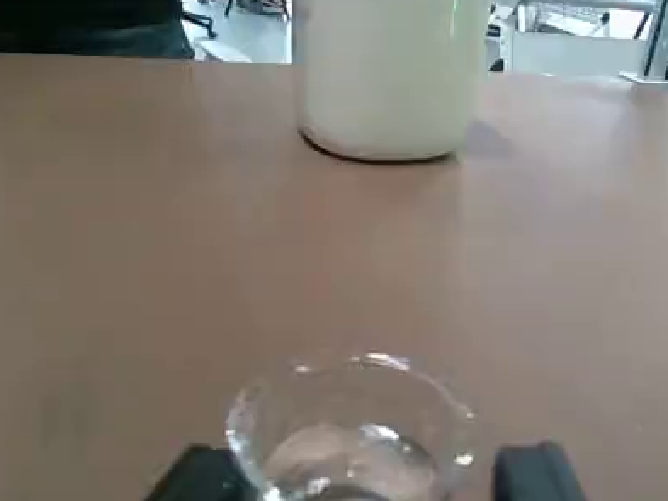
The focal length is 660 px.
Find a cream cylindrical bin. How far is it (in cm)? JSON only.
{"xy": [391, 16], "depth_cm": 40.1}
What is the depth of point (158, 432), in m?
0.205
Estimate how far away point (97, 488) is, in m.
0.183
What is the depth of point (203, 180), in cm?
39.2
